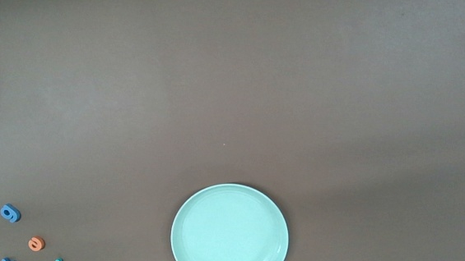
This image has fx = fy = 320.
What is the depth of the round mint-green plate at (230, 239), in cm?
54.2
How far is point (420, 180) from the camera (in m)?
0.518
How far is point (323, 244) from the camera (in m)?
0.551
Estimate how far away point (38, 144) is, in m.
0.551
